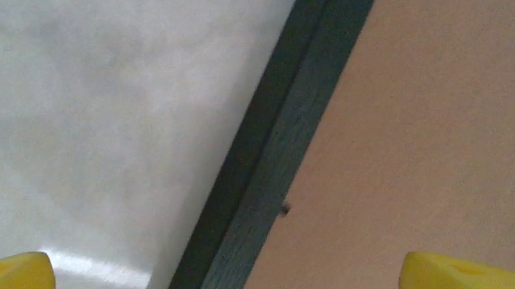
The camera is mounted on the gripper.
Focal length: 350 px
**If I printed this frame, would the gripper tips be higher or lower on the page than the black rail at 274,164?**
Lower

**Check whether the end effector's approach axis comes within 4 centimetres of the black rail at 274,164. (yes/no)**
Yes

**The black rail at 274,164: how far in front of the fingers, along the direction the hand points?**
4.7 centimetres

